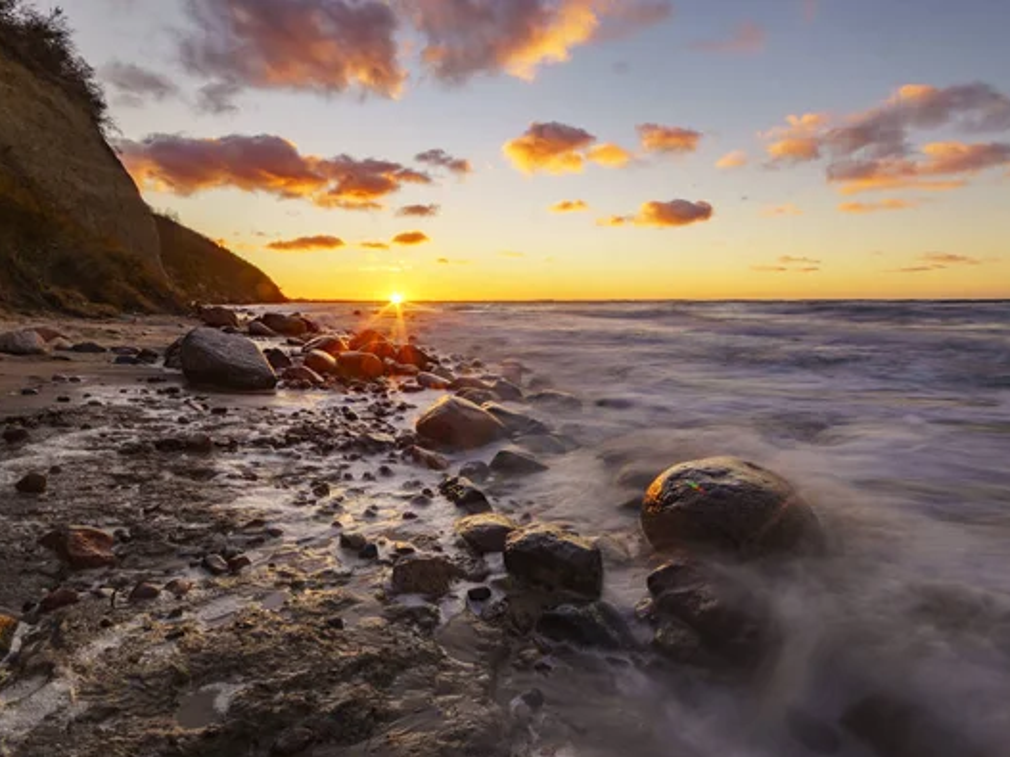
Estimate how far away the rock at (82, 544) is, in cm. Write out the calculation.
Opposite edges: (40, 541), (115, 541)
True span ~ 37.1 cm
Apparent span = 115 - 40 = 75 px
Focal length ~ 590 px
Depth = focal length * true span / apparent span = 590 * 37.1 / 75 = 291.9 cm
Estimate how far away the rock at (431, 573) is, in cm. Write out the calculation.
Opposite edges: (391, 569), (463, 576)
True span ~ 38.5 cm
Apparent span = sqrt((463 - 391)**2 + (576 - 569)**2) = 72 px
Depth = focal length * true span / apparent span = 590 * 38.5 / 72 = 315.5 cm
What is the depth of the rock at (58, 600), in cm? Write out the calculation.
Opposite edges: (37, 608), (78, 593)
True span ~ 18.2 cm
Apparent span = sqrt((78 - 37)**2 + (608 - 593)**2) = 44 px
Depth = focal length * true span / apparent span = 590 * 18.2 / 44 = 244.0 cm
